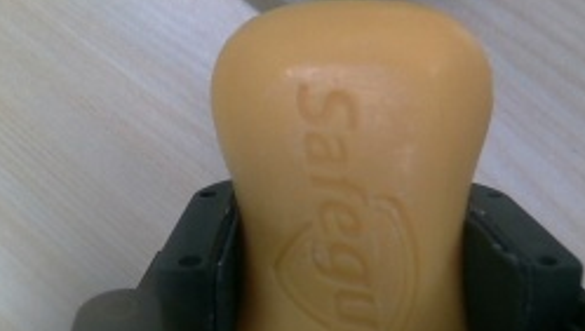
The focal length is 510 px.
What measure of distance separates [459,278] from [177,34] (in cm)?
13.4

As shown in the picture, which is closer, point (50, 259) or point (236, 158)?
point (236, 158)

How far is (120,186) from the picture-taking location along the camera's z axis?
177 mm

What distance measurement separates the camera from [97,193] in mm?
178

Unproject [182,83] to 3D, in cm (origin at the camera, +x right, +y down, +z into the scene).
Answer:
(-3.8, -2.8, 17.8)

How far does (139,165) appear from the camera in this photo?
0.177 m

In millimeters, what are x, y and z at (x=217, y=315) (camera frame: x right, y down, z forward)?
(-10, 21, 70)

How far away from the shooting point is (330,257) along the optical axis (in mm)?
76

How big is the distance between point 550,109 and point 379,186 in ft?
0.393

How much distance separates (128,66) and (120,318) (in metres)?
0.130

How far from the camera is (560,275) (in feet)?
0.221

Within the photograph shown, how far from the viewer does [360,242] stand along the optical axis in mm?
76

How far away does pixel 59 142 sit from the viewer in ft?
0.589

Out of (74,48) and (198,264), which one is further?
(74,48)

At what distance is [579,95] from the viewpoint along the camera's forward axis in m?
0.167

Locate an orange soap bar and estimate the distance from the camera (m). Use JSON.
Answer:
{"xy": [351, 177], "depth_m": 0.075}

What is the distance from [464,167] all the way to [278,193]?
0.030 m
